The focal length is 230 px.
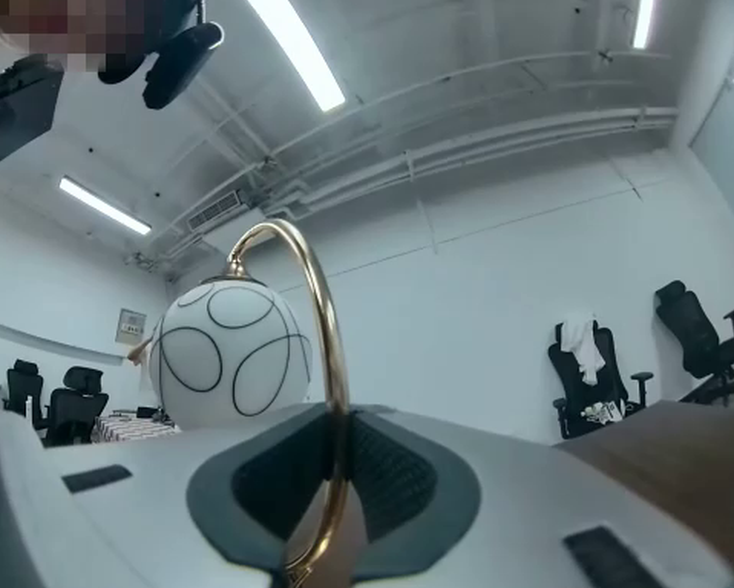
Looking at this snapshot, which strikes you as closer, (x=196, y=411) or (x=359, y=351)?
(x=196, y=411)

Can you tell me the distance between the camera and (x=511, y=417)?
1.51 metres

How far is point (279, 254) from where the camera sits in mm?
2704

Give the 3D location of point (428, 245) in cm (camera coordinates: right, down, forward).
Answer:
(57.7, -44.8, 211.9)

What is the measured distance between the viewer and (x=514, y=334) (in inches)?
66.06

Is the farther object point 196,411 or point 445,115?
point 445,115

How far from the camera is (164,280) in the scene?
3.12 m

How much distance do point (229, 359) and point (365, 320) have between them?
2002 millimetres

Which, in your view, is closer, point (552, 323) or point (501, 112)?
point (552, 323)

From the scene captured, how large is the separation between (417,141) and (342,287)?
1859 mm

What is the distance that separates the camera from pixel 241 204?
2.06m

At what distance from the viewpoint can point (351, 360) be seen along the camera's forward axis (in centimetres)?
203.6

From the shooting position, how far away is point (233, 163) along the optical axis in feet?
6.54

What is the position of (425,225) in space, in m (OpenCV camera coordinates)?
(0.574, -0.660, 2.185)

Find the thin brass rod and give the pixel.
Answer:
[333,362]

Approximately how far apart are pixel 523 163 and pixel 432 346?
213.2 centimetres

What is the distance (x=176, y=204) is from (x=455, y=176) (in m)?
3.45

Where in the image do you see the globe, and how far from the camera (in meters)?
(233,352), 0.116 meters

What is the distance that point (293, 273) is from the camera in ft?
8.31
